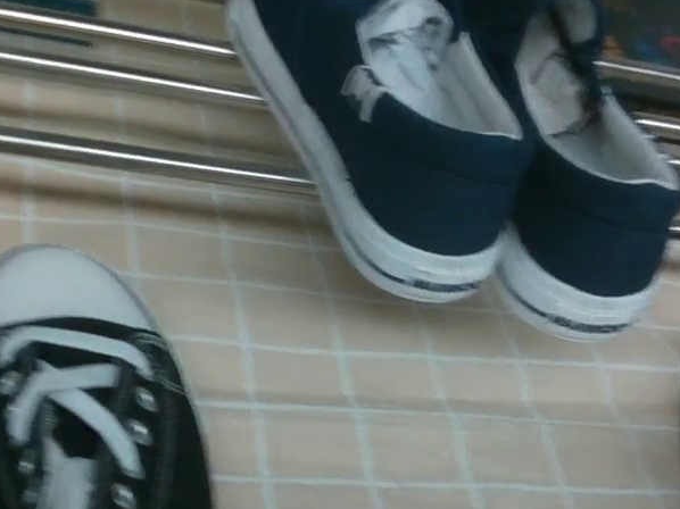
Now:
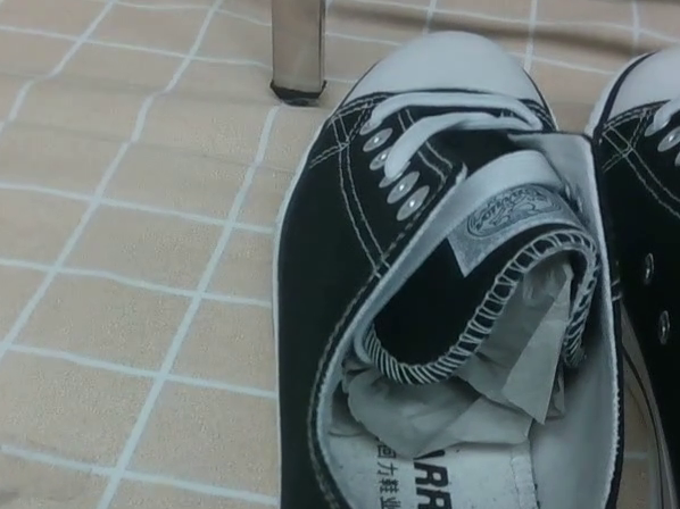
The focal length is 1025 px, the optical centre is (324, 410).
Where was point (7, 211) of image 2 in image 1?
out of view
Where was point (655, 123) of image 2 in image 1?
[2, 354]
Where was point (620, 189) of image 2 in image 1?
out of view
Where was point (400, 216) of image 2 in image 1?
out of view
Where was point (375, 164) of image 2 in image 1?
out of view
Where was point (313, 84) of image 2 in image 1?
out of view
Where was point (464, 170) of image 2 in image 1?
out of view
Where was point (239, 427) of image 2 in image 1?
out of view
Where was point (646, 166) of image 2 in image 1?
out of view
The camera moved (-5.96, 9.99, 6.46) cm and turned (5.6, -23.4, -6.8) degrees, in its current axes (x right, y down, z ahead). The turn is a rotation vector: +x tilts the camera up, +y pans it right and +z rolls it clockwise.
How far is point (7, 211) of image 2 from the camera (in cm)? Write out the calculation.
Match in image 1: out of view, so can't triangulate
Depth by eye: about 35.6 cm
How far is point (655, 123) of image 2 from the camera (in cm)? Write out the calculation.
Match in image 1: (2, 354)
Lens distortion: small
Without the rotation = (2, 354) rotated by (-5.6, 23.4, 6.8) degrees = (433, 444)
Shift in y = 444 - 123 = 321 px
Pixels from centre = 444 - 410 = 34 px
Depth = (focal length * move down - pixels from centre * move ahead) / shift = (1025 * 9.99 - 34 * 6.46) / 321 = (10239.75 - 219.64) / 321 = 10020.11 / 321 = 31.2 cm
